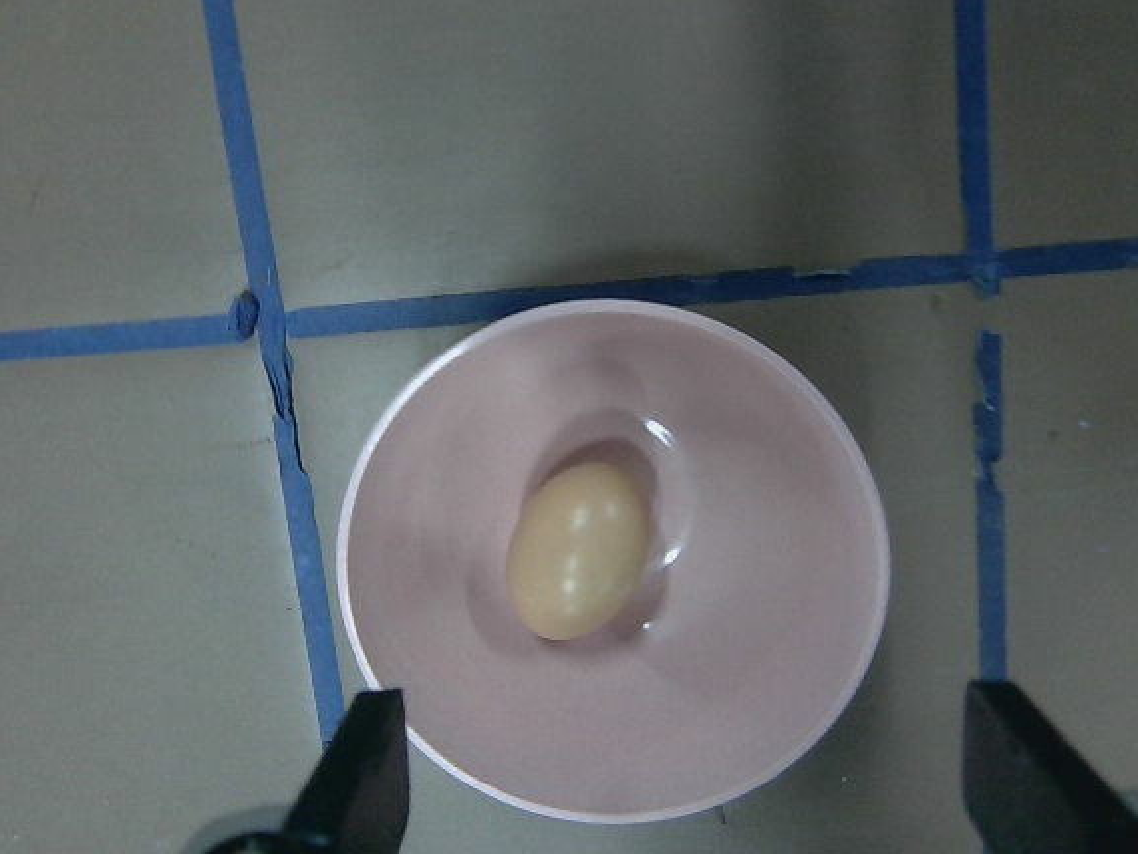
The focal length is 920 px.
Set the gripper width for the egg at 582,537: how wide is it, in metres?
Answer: 0.040
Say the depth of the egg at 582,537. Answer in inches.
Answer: 10.4
